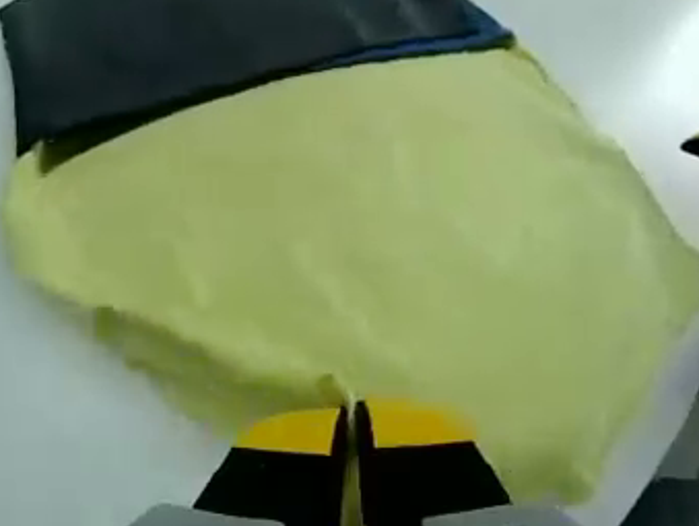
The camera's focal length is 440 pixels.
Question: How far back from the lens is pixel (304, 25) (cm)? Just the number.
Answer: 23.0

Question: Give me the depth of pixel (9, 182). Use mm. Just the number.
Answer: 149

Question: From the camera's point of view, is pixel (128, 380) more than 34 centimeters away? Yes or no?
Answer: no

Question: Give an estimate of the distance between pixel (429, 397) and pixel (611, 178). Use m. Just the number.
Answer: 0.204

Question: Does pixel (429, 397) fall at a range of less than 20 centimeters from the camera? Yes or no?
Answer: yes

